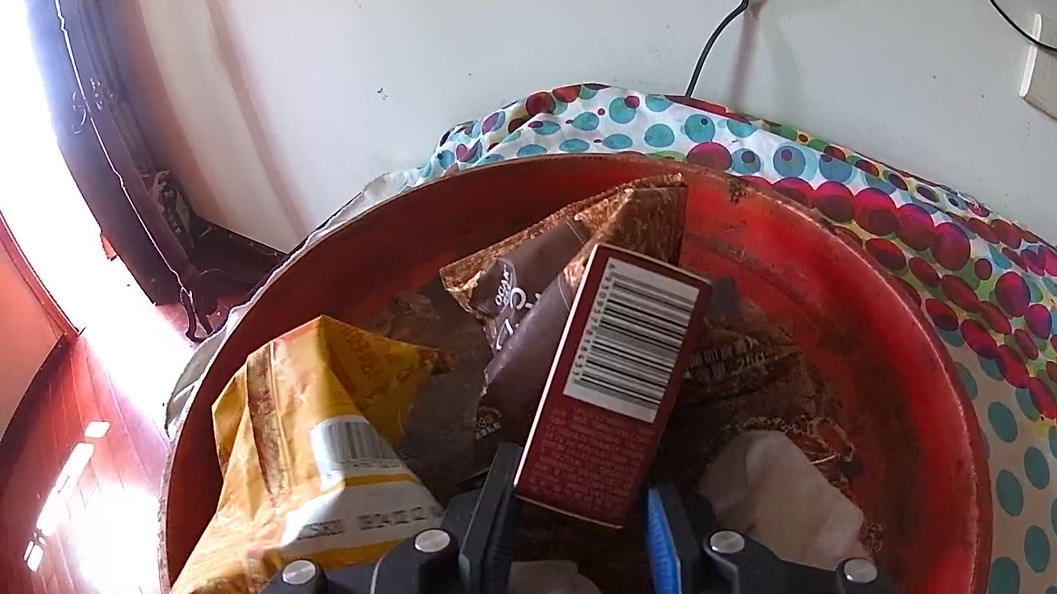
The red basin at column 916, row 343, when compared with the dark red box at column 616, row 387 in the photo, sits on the right.
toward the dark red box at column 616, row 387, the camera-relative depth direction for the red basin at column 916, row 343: closer
